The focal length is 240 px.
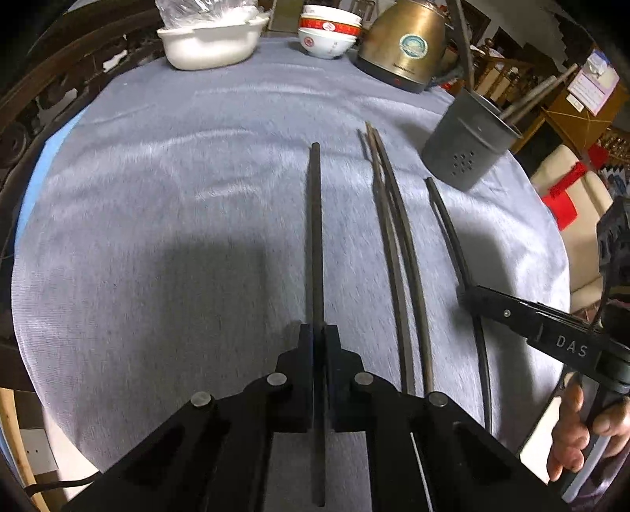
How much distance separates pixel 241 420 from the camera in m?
0.057

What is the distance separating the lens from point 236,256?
137mm

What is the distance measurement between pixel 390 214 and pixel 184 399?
7.24 inches

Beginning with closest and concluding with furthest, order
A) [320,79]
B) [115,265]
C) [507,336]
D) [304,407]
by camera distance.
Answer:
[304,407] → [115,265] → [507,336] → [320,79]

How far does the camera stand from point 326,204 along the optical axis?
16.7 centimetres

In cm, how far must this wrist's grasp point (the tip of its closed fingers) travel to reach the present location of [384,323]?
4.4

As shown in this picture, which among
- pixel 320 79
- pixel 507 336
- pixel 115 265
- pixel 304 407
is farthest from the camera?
pixel 320 79

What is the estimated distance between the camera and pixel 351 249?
156 mm

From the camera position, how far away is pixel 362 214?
17.1 centimetres

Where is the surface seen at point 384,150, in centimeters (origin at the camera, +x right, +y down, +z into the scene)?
(6.9, -11.8, 21.0)

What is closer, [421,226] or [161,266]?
[161,266]

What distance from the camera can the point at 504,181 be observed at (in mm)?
286

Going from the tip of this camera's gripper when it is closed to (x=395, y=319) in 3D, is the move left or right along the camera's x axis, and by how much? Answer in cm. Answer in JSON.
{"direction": "right", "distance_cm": 5.0}

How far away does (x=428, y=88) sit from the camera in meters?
0.406

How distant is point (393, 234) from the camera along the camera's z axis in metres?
0.170

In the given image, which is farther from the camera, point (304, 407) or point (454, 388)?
point (454, 388)

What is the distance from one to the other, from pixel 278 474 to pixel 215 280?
0.112 metres

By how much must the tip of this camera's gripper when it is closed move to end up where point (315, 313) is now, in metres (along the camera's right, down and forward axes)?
(0.001, -0.012, 0.000)

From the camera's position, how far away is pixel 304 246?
0.490 feet

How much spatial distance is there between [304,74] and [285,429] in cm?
40.0

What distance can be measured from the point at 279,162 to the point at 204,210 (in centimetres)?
7.0

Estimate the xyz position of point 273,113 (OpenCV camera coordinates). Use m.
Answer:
(-0.042, -0.159, 0.206)

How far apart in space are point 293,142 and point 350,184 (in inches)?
2.53

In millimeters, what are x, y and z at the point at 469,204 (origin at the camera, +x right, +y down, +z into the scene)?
(167, -71, 216)

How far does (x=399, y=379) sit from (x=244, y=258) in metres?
0.116

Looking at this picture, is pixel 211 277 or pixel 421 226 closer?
pixel 211 277

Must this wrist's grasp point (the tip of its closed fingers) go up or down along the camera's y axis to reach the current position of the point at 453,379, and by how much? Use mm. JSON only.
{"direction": "down", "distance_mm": 39}
